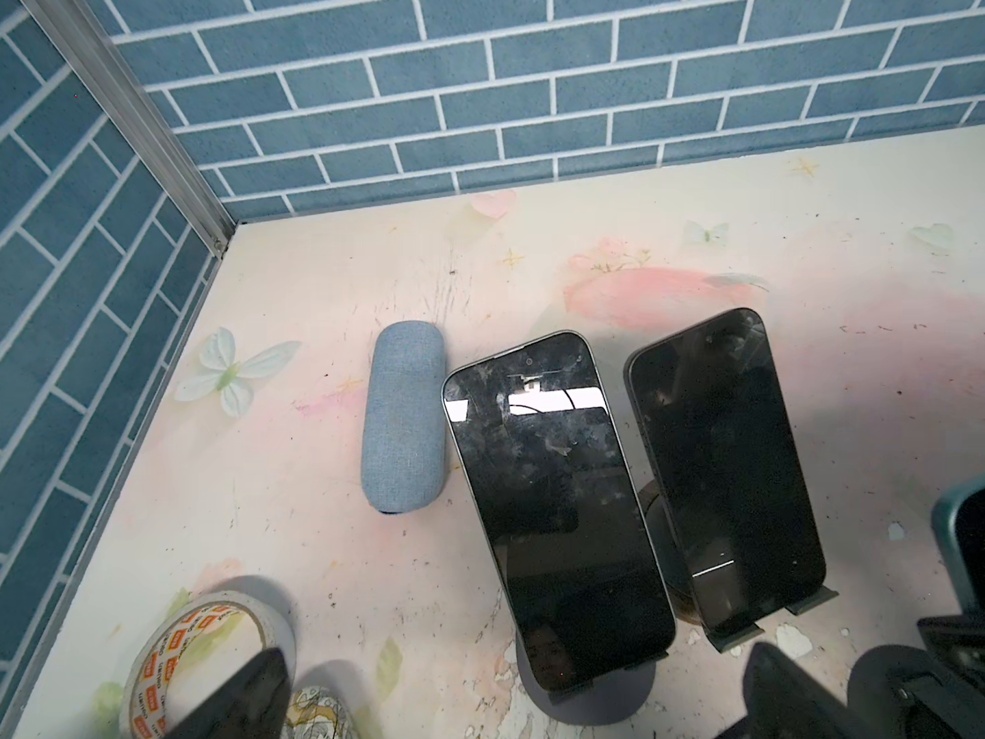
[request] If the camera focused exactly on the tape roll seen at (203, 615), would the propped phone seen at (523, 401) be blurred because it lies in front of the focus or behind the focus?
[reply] In front of the focus.
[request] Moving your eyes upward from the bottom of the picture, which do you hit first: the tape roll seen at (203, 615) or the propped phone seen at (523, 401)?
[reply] The tape roll.
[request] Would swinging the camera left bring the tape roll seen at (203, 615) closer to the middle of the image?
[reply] Yes.
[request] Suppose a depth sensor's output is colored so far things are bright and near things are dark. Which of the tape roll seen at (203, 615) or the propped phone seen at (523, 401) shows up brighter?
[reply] The tape roll.
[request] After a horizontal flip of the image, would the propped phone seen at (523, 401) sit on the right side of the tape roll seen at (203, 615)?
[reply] No.
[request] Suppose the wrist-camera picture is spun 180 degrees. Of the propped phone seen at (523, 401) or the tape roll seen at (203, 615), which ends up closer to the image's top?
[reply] The tape roll.
